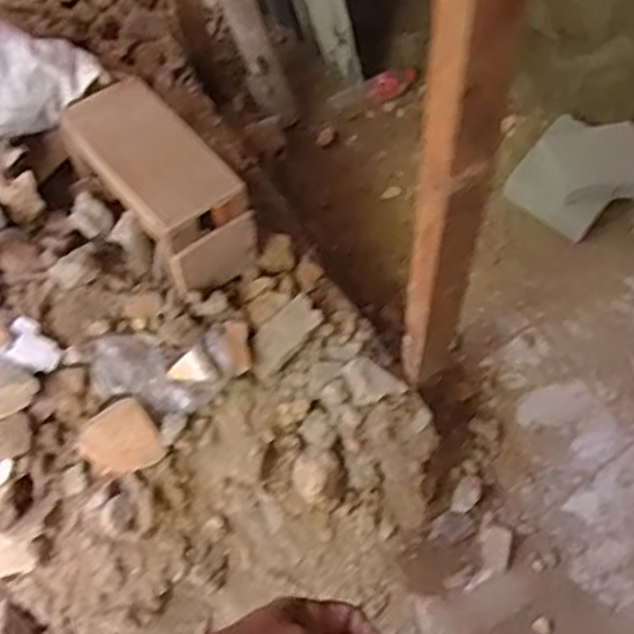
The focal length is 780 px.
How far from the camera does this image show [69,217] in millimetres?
1325

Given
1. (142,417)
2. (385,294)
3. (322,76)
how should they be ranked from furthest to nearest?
(322,76), (385,294), (142,417)

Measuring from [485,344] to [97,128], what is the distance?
0.83 m

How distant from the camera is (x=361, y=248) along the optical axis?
162.6 cm

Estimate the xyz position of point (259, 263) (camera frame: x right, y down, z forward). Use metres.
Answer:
(-0.100, -0.096, 1.375)

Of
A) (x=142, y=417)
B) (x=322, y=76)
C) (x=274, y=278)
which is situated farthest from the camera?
(x=322, y=76)

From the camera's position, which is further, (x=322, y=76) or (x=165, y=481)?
(x=322, y=76)

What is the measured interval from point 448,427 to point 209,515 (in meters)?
0.46

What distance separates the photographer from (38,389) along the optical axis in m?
1.17

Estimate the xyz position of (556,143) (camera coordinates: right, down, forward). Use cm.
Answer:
(50.0, -36.2, 157.9)

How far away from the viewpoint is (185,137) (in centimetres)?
124.5

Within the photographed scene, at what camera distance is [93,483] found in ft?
4.02

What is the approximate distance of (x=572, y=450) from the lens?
1438mm

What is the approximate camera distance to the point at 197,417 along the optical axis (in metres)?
1.26

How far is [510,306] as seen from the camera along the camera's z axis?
1565mm

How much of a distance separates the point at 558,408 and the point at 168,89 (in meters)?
1.00

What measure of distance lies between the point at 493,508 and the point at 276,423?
419mm

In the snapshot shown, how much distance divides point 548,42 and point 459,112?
110.5 centimetres

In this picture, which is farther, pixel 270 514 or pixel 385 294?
pixel 385 294

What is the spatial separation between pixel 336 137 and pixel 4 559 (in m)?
1.08

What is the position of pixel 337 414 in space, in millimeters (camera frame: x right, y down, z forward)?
(34, 157, 1281)

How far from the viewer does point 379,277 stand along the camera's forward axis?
1582 mm

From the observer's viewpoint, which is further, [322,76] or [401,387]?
[322,76]
